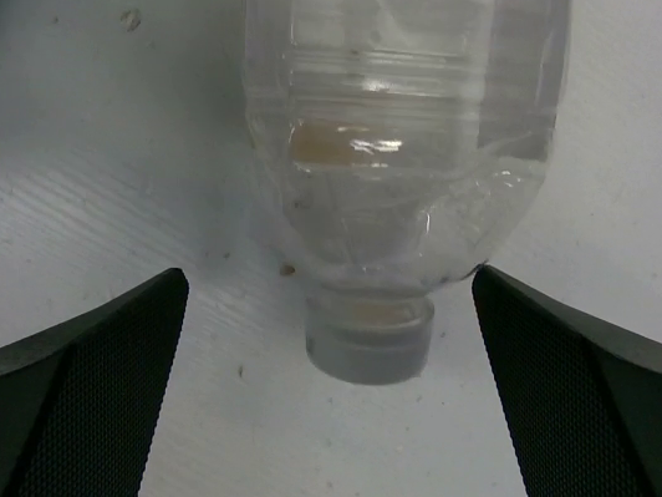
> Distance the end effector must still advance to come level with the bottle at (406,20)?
0.081 m.
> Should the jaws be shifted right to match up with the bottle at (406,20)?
Yes.
